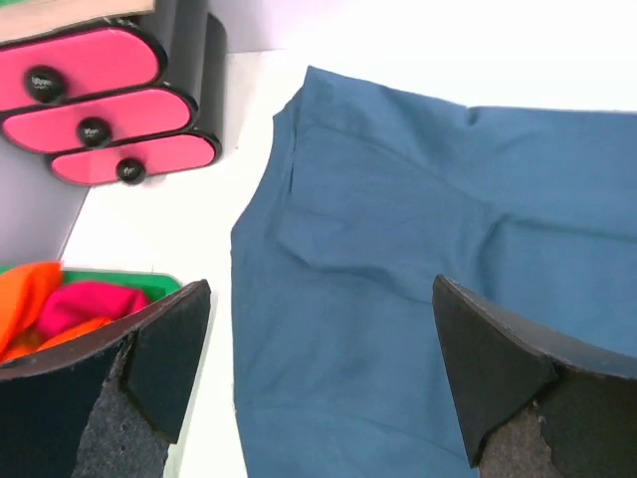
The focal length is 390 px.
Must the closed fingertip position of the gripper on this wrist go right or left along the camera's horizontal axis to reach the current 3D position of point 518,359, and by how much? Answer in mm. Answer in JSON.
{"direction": "right", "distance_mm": 44}

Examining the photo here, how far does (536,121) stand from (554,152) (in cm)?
4.4

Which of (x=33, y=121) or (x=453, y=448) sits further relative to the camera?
(x=33, y=121)

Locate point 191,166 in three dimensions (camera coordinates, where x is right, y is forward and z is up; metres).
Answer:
(-0.149, 0.437, 0.083)

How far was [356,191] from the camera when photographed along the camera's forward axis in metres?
0.387

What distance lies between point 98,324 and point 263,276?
0.463ft

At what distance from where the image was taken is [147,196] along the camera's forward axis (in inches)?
17.39

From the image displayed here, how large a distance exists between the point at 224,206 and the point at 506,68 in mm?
354

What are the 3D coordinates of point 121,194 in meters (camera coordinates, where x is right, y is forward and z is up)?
(-0.235, 0.450, 0.053)

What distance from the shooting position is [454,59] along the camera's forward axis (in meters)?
0.460

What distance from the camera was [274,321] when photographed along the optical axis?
35.3 centimetres

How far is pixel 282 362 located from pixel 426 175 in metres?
0.220

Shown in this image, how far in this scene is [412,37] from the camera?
18.93 inches

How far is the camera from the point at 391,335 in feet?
1.084

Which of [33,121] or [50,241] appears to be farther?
[50,241]

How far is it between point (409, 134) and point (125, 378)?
0.366m

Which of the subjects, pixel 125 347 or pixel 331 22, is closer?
pixel 125 347

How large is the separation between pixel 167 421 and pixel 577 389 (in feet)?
0.334

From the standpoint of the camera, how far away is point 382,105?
0.418 metres

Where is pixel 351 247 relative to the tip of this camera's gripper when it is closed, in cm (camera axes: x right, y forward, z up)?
(2.7, 20.5, 1.2)

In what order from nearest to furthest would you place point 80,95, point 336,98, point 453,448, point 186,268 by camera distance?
point 453,448 → point 80,95 → point 186,268 → point 336,98

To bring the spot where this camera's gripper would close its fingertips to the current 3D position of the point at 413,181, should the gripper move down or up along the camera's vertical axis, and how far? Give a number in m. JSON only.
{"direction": "up", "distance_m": 0.076}

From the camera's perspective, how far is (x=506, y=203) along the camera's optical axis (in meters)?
0.354

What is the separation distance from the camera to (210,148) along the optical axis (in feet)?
1.366

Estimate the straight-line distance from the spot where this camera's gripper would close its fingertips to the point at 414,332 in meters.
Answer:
0.203

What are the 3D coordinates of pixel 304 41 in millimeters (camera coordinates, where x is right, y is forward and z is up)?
(-26, 503, 259)

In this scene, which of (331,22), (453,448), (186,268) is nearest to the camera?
(453,448)
